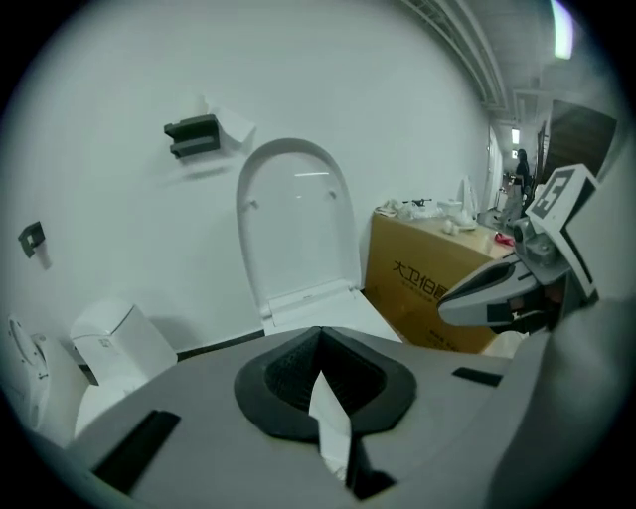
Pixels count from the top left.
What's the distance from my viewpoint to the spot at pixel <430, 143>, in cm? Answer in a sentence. In camera coordinates, the spot at pixel <430, 143> has a depth of 85.4 cm.
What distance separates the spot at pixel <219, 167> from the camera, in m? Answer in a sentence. Measured from the camera, the spot at pixel <219, 167> is 0.445 m away.
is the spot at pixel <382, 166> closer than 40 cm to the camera No
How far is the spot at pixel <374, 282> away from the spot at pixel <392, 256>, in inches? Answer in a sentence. A straight line from the spot at pixel <374, 282> to the spot at pixel <392, 256> would be 10.4 in long.
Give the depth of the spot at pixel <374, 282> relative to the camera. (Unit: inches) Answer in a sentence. The camera is separated from the spot at pixel <374, 282> by 38.3 in.
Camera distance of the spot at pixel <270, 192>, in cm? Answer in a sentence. The estimated depth of the spot at pixel <270, 192> from the camera is 41.5 cm.
